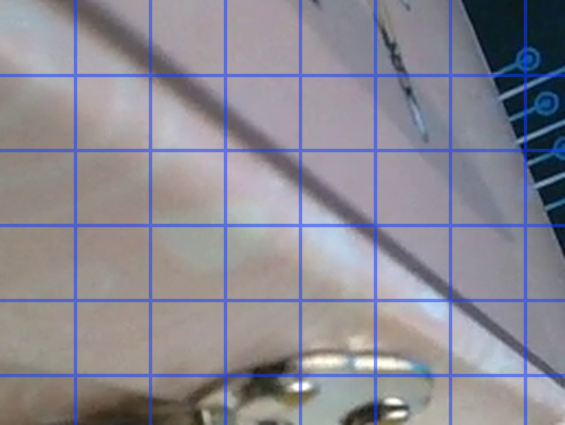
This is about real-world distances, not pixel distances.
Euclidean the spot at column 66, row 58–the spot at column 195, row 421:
4 cm
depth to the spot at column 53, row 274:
4 cm
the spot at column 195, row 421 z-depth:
6 cm
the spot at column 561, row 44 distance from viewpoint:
67 cm
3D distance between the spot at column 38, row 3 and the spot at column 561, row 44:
68 cm
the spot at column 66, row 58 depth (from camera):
3 cm
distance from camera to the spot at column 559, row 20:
67 cm
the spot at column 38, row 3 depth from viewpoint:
3 cm
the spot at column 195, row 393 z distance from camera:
6 cm
